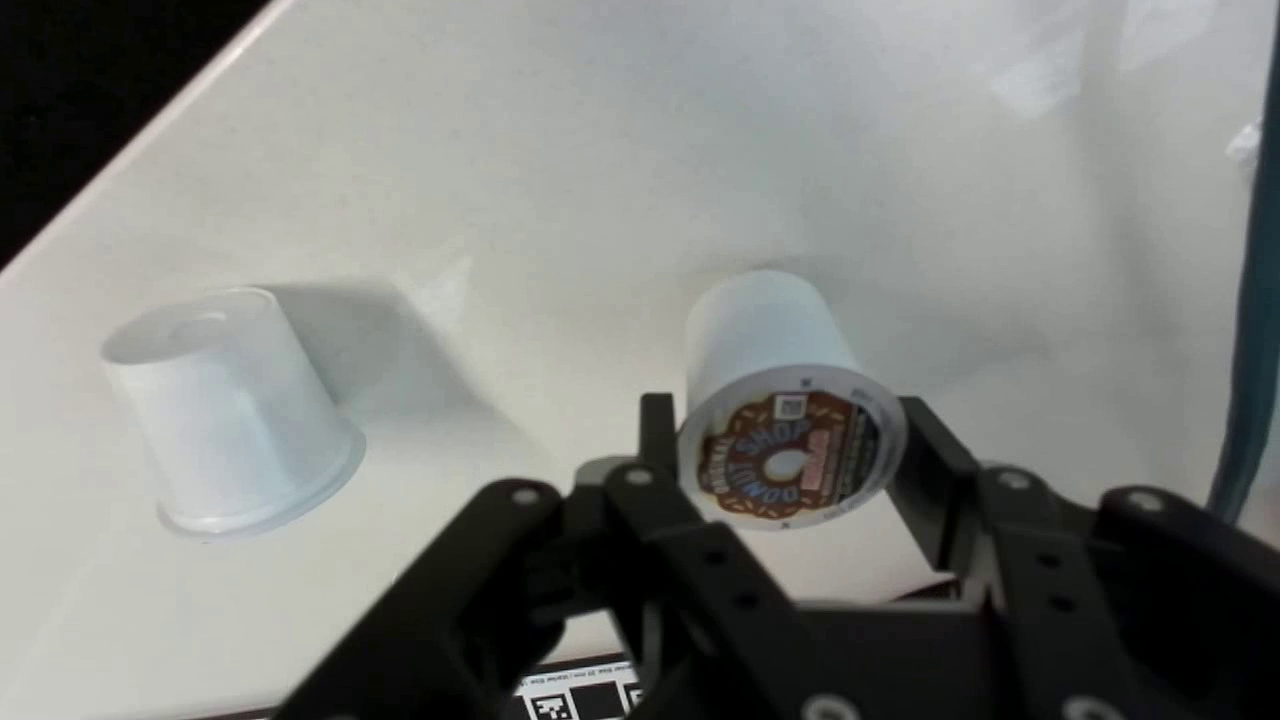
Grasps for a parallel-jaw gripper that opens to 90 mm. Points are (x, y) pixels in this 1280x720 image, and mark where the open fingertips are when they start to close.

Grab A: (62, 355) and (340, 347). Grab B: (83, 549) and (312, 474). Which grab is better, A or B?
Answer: A

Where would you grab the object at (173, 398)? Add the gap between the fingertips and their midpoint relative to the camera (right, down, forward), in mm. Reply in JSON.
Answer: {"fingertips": [[104, 441], [377, 350]], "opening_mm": 81, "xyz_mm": [-102, 9, 183]}

